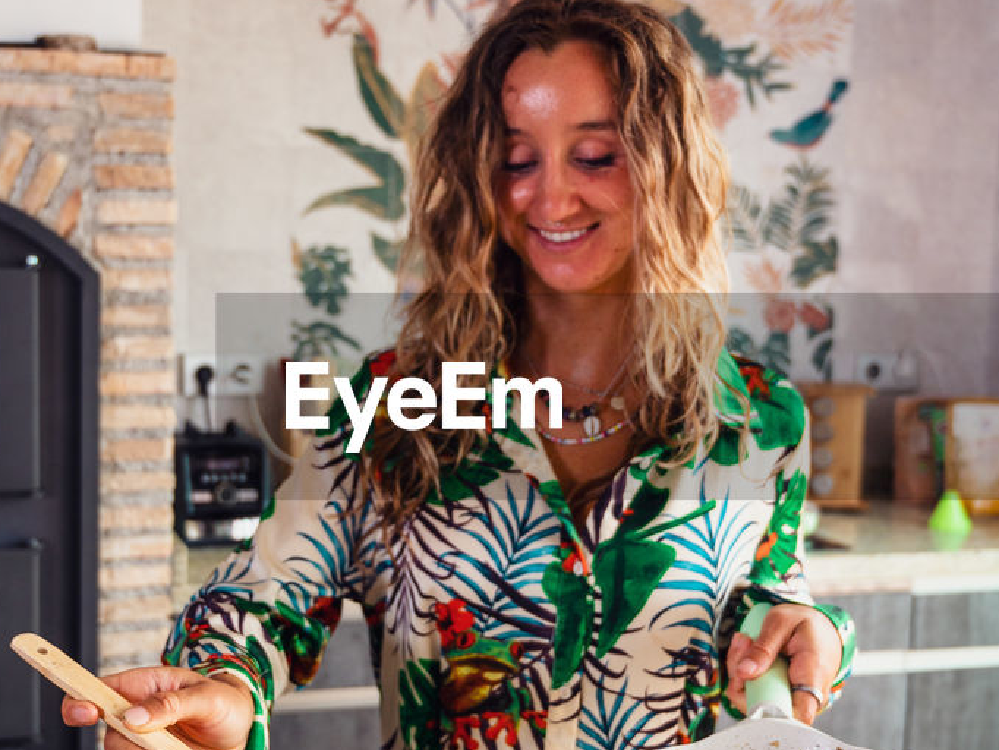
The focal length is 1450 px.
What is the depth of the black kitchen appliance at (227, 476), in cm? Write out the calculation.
Endpoints: (229, 421), (229, 544)
Actual span ≈ 23.0 cm
Span in the image = 544 - 421 = 123 px
Depth = focal length * actual span / span in the image = 1450 * 23.0 / 123 = 271.1 cm
